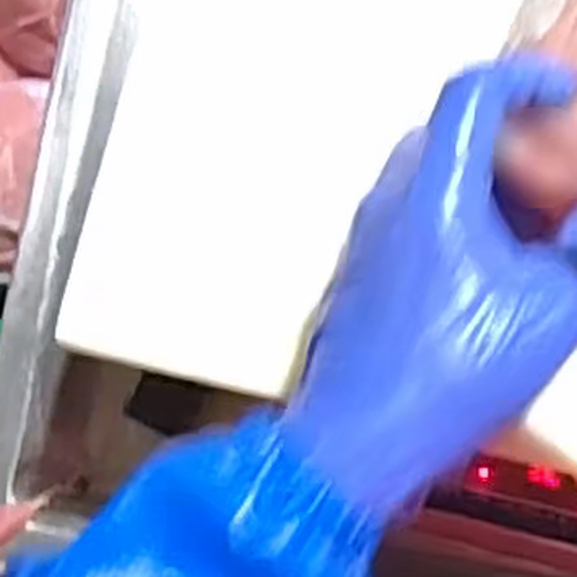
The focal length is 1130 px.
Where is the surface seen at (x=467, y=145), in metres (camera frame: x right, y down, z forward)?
(0.055, -0.044, 0.355)

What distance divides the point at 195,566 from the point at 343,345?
3.16 inches

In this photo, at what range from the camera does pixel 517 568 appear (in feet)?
1.71

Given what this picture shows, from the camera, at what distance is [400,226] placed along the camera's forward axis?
0.35m

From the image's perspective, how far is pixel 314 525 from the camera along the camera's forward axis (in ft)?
1.03

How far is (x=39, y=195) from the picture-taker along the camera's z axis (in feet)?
1.91

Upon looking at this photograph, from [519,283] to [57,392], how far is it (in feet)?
0.94

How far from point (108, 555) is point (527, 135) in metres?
0.20

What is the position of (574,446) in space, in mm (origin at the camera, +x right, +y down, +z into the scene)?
(101, 56, 398)

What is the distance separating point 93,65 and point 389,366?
0.31 meters

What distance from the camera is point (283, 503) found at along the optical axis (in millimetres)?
317

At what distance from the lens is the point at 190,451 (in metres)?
0.34

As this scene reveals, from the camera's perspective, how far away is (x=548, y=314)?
0.33 metres

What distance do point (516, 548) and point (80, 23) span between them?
337 mm

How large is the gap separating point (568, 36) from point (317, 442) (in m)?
0.17

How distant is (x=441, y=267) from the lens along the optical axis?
343mm

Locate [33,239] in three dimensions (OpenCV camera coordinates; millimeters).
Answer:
(-128, -24, 569)

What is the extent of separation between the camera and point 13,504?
53.8 cm
